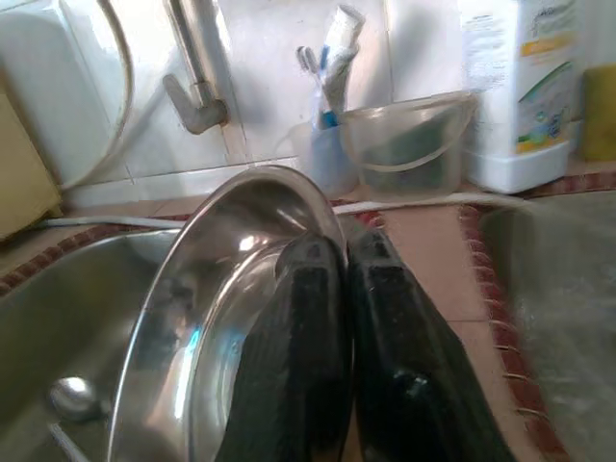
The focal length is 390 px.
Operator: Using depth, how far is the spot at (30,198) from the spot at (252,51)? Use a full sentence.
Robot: The Euclidean distance from the spot at (30,198) to the spot at (252,51) measures 35.8 centimeters.
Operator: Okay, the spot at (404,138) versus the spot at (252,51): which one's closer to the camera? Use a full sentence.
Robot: Of the spot at (404,138) and the spot at (252,51), nearest the camera position is the spot at (404,138).
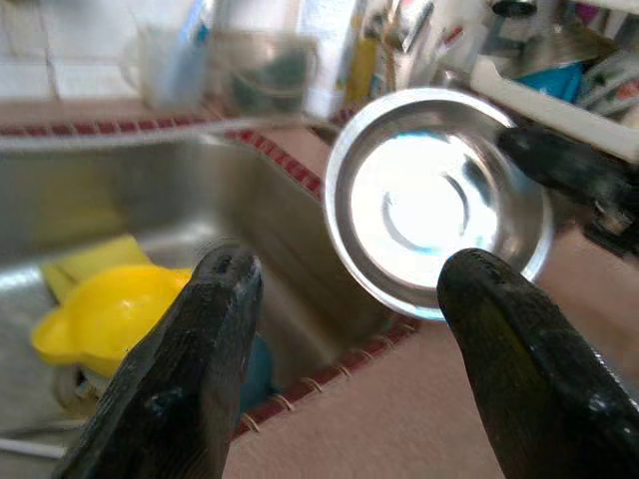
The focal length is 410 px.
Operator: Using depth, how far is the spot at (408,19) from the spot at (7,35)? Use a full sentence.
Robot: The Euclidean distance from the spot at (408,19) to the spot at (7,35) measures 50.0 centimeters.
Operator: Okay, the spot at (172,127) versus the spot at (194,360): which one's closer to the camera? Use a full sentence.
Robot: Of the spot at (172,127) and the spot at (194,360), nearest the camera position is the spot at (194,360).
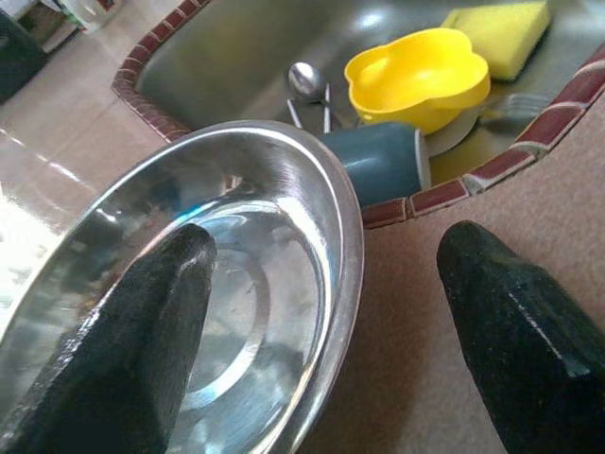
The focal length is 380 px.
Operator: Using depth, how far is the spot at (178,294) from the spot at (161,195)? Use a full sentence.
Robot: The Euclidean distance from the spot at (178,294) to the spot at (161,195) measures 10.1 centimeters.
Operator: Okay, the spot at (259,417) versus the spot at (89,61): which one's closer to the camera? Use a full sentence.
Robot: Of the spot at (259,417) and the spot at (89,61), nearest the camera position is the spot at (259,417).
